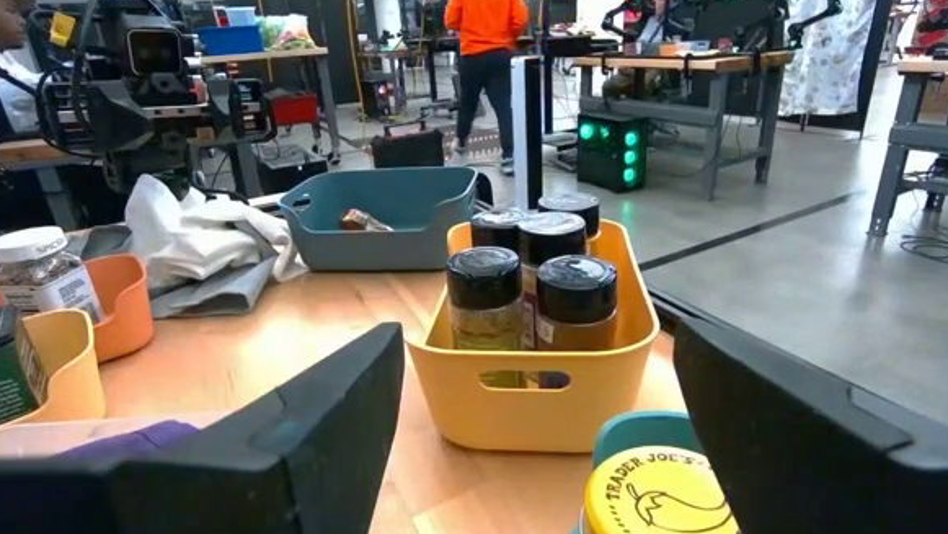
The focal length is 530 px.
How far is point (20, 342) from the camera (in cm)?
33.4
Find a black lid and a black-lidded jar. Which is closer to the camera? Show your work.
Black lid: pixel (575, 276), depth ~ 28.7 cm
Black-lidded jar: pixel (495, 224), depth ~ 35.5 cm
Depths: 28.7 < 35.5
Closer: black lid
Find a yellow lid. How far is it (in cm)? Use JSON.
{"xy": [658, 510], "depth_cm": 13.5}
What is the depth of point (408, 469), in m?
0.296
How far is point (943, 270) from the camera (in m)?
2.415
